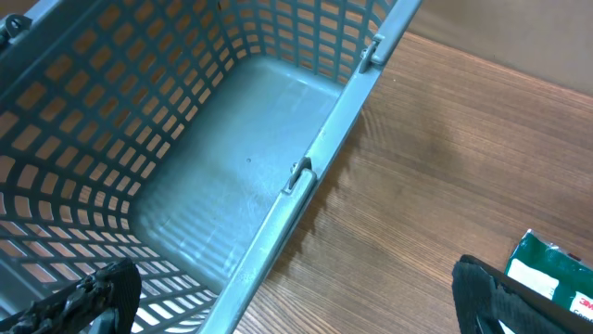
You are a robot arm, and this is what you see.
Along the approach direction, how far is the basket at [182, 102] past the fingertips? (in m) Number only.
0.376

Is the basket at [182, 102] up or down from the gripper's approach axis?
down

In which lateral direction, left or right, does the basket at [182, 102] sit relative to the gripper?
left

